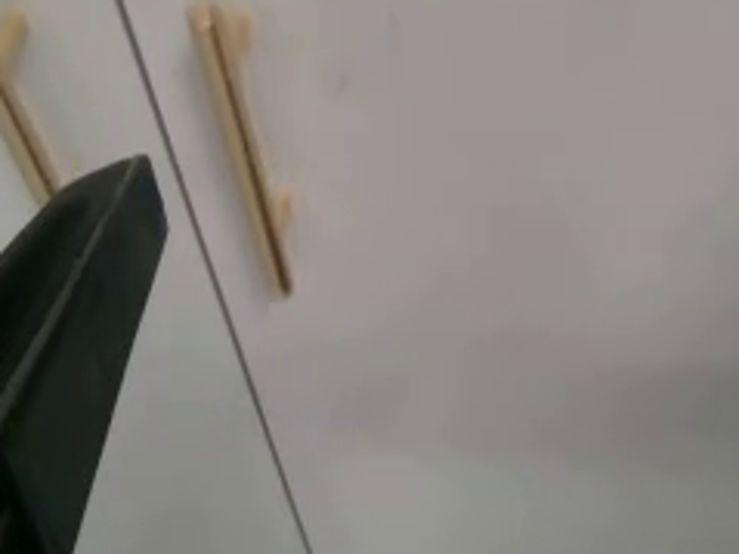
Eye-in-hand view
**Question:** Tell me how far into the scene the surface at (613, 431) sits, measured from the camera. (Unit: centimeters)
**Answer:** 59.2 centimeters

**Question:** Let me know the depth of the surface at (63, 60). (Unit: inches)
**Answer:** 14.7 inches

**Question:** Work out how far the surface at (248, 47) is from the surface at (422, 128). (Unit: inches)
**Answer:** 2.9 inches

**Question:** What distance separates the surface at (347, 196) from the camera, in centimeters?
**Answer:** 42.7 centimeters

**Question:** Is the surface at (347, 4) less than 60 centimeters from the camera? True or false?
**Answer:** True

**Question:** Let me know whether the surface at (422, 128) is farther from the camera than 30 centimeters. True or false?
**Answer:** True

